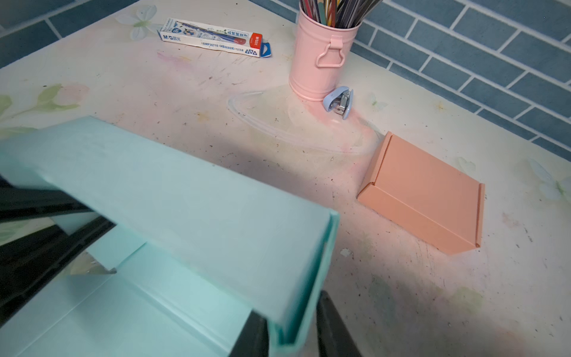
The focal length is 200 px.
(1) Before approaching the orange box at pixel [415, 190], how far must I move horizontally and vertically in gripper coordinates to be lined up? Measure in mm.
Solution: right by 171 mm, down by 38 mm
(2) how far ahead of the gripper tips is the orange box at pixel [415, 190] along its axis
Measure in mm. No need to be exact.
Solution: about 177 mm
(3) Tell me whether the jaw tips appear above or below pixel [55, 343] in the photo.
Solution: above
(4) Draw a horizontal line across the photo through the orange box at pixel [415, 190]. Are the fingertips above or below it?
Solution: below
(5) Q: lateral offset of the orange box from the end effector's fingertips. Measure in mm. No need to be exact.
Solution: right by 171 mm
